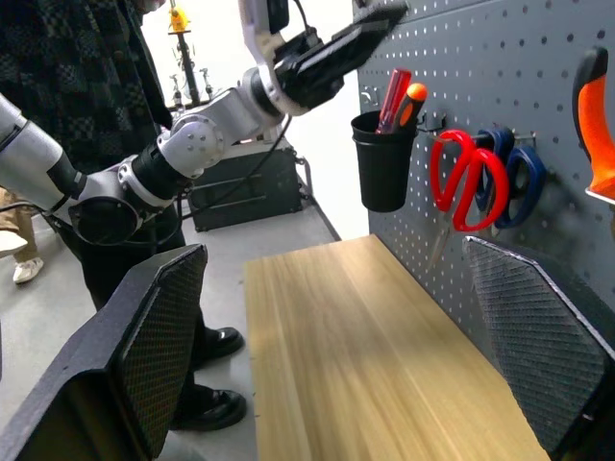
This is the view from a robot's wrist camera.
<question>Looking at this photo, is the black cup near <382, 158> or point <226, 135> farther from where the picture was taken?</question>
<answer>The black cup near <382, 158>.</answer>
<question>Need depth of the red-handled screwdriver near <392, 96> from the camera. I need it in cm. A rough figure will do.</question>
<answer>44 cm.</answer>
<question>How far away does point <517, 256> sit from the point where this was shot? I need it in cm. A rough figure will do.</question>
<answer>8 cm.</answer>
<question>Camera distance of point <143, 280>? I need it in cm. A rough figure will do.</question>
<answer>8 cm.</answer>
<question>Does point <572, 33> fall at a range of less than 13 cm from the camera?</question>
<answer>No.</answer>
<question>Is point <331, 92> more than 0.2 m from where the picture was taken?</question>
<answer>Yes.</answer>
